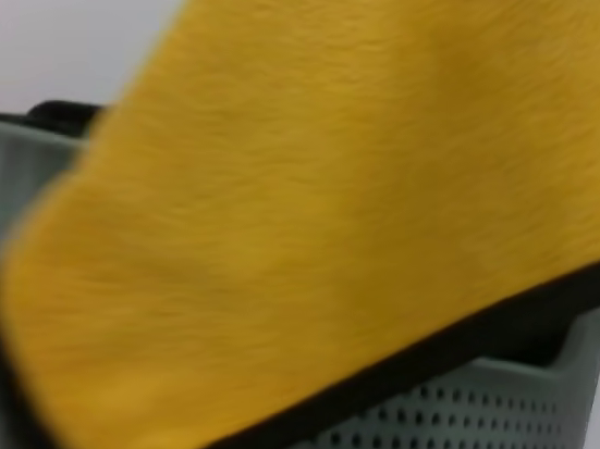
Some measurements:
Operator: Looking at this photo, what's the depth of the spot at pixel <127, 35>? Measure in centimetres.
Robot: 44.6 centimetres.
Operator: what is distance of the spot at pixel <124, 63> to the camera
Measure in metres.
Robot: Looks like 0.447 metres.
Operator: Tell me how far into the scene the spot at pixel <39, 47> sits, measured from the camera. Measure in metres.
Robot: Estimated at 0.416 metres.
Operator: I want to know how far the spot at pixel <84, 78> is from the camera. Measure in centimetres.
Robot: Its depth is about 43.3 centimetres.
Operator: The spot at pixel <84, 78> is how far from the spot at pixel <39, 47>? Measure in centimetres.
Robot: It's about 3.2 centimetres.
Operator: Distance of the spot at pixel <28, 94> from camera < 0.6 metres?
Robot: yep
